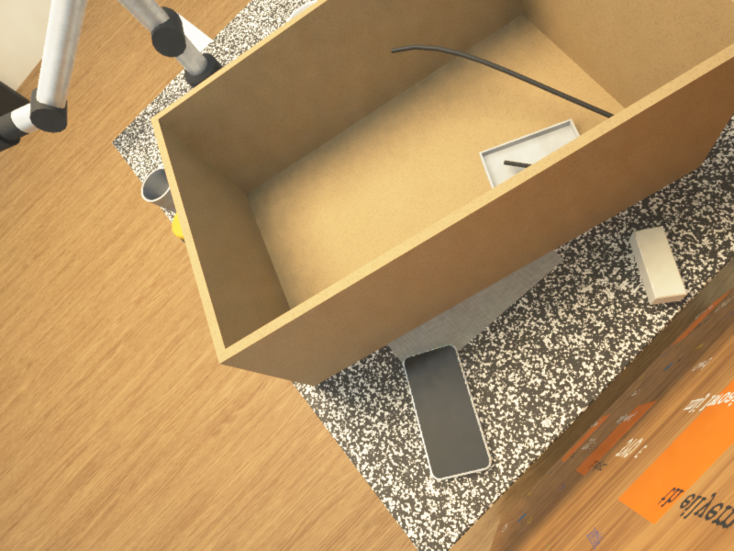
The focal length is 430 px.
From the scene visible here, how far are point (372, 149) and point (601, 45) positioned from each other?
1.181 ft

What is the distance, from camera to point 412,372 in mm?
585

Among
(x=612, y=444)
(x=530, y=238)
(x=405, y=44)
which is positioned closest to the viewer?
(x=530, y=238)

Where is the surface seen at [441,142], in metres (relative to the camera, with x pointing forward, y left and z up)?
(0.701, -0.122, 0.216)

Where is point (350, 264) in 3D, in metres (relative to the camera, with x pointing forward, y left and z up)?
(0.683, 0.027, 0.018)

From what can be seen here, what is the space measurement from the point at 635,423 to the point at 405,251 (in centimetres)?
45.1

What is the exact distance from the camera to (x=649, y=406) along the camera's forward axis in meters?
0.62

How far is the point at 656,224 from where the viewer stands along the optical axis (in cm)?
55.3

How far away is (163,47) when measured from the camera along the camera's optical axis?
850 mm

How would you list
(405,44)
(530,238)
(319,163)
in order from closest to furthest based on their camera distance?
(530,238), (405,44), (319,163)

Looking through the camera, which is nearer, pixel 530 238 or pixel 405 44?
pixel 530 238

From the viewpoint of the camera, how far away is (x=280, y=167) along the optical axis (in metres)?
0.79

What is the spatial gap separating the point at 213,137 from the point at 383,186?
0.28 m

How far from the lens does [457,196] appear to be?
659 mm

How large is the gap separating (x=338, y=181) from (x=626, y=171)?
0.43 metres

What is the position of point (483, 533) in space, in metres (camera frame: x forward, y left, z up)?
(1.109, -0.299, -0.664)

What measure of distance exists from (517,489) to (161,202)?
1080 millimetres

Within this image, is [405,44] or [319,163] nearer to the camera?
[405,44]

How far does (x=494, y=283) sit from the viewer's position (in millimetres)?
596

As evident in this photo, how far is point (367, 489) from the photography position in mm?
1240

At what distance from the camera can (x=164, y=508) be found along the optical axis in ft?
4.71

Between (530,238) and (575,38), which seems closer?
(530,238)

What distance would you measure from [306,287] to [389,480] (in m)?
0.31
